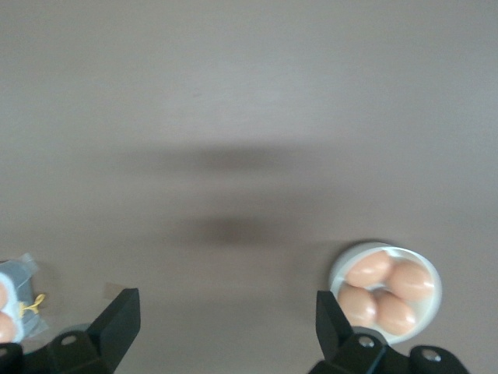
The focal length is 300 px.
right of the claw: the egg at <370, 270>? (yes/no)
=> yes
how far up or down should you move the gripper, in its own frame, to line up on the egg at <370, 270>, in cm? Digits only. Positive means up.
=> -4.9
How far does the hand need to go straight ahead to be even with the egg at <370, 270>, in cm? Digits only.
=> 15.8
